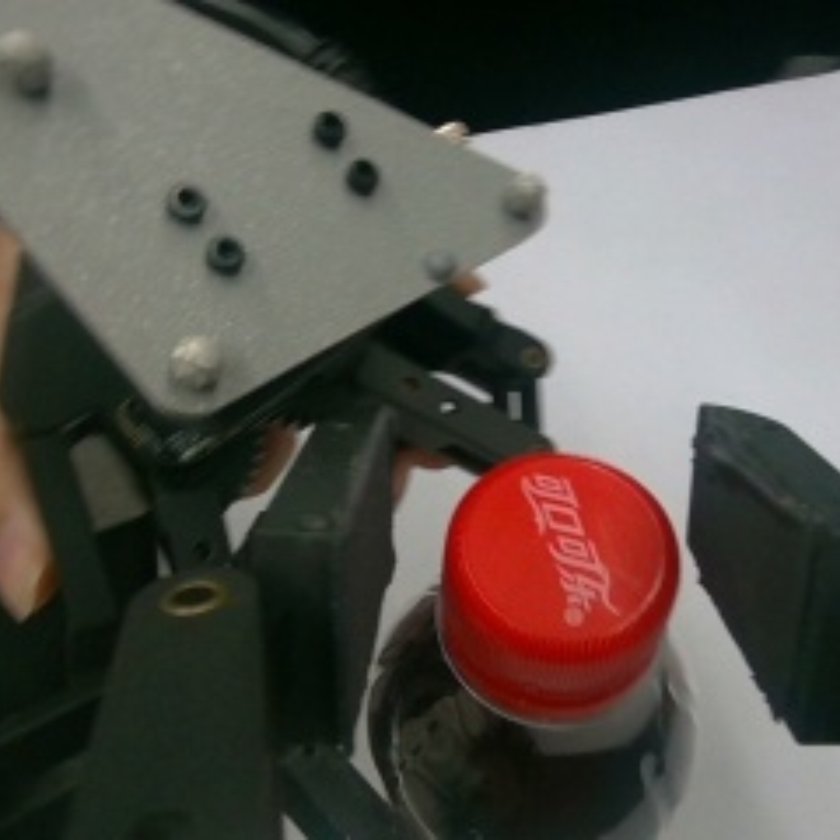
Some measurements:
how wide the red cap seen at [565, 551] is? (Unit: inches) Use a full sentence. A grasp on the red cap seen at [565, 551] requires a jaw opening of about 1.1 inches.
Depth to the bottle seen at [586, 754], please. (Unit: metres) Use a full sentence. The bottle seen at [586, 754] appears at a camera distance of 0.120 metres.
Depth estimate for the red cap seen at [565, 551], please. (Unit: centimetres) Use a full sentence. The estimated depth of the red cap seen at [565, 551] from the camera is 9.2 centimetres.
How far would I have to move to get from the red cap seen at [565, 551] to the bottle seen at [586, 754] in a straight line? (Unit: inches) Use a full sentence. The distance from the red cap seen at [565, 551] to the bottle seen at [586, 754] is 1.8 inches.
